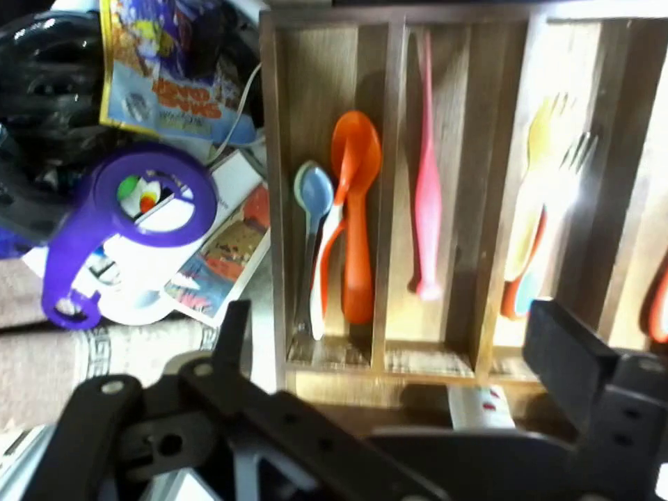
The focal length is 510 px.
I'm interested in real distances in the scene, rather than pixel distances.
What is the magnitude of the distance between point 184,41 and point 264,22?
1.854 ft

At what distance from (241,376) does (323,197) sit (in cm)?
23.9

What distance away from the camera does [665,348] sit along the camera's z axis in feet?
1.257

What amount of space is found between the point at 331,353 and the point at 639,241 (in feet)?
0.724

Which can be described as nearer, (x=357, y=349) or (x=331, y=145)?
(x=331, y=145)

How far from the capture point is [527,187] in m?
0.337

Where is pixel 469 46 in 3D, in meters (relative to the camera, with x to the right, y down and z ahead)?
(0.080, -0.122, 0.313)

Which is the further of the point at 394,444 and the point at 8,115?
the point at 8,115

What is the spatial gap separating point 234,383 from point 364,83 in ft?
0.845

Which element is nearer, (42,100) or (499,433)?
(499,433)

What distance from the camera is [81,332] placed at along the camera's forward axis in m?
0.920

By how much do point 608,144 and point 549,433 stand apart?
220mm

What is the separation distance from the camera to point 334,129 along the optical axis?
34.1cm

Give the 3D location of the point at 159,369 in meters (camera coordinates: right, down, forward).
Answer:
(-0.335, 0.230, 0.958)

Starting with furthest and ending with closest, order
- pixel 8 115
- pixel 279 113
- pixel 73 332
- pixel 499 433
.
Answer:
pixel 73 332 > pixel 8 115 > pixel 279 113 > pixel 499 433

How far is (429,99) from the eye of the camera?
325 mm

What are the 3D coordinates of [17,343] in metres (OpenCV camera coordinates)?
(-0.559, 0.164, 0.863)

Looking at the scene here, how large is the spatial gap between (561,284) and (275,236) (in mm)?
201

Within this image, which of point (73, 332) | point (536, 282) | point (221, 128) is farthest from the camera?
point (73, 332)

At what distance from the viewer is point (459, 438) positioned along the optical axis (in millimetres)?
97

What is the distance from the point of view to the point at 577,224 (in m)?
0.348

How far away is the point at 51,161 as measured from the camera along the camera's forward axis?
701mm

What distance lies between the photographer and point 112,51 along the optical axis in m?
0.648
